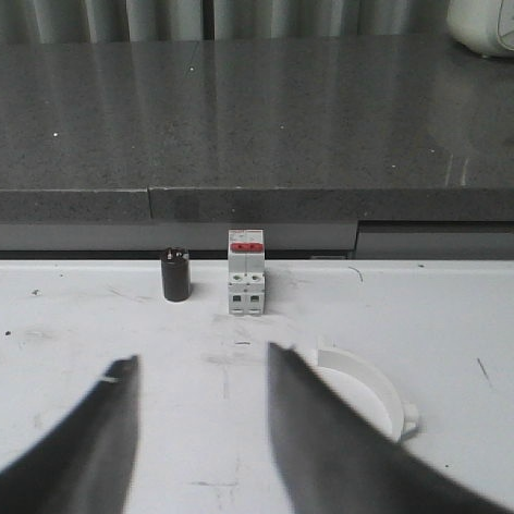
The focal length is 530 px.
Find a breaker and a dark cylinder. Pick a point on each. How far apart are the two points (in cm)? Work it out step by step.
Breaker: at (245, 249), depth: about 51.5 cm
Dark cylinder: at (174, 258), depth: about 54.4 cm
Difference across the image: about 7.0 cm
Depth difference = 54.4 - 51.5 = 2.9 cm
Total distance = sqrt(difference across the image^2 + depth difference^2) = sqrt(7.0^2 + 2.9^2) = 7.6 cm
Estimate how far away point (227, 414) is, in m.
0.45
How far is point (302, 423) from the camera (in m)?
0.09
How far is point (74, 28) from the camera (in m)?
1.17
